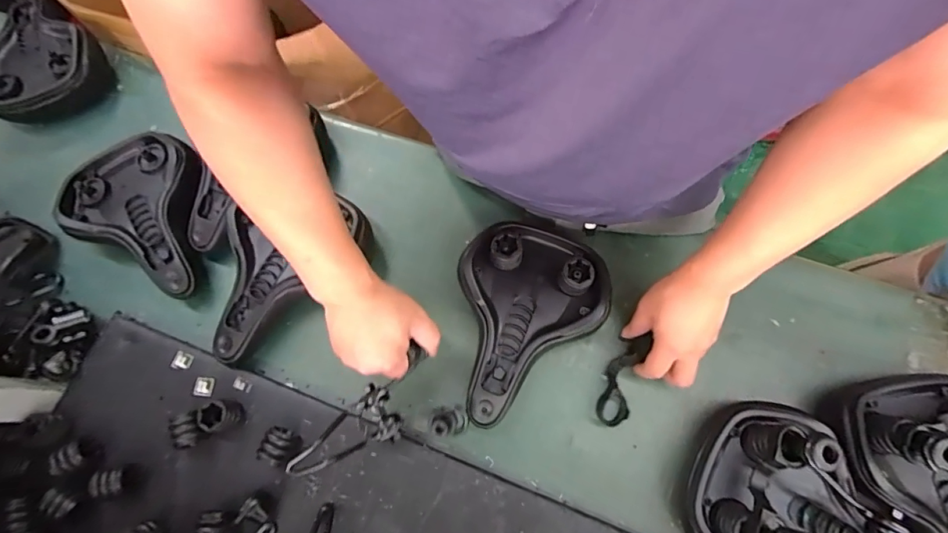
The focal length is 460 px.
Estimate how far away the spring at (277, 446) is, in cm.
53.1
